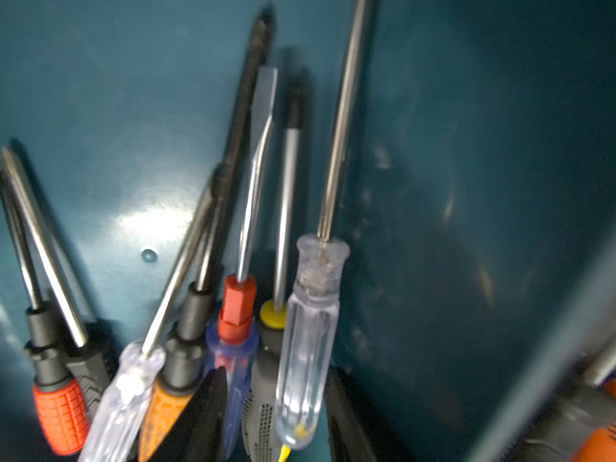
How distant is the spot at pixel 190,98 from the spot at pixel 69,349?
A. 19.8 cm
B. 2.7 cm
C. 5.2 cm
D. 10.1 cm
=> D. 10.1 cm
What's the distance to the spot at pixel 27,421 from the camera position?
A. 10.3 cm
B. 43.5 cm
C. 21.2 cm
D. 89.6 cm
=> A. 10.3 cm
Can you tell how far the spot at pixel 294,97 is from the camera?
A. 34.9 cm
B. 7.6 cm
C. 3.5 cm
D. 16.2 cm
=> B. 7.6 cm
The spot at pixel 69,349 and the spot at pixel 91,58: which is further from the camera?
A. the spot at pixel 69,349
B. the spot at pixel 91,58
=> A. the spot at pixel 69,349
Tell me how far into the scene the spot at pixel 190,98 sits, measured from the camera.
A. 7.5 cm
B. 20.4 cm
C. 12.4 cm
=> A. 7.5 cm
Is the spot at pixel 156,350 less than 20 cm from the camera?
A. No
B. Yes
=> B. Yes
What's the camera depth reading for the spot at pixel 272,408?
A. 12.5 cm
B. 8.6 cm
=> B. 8.6 cm
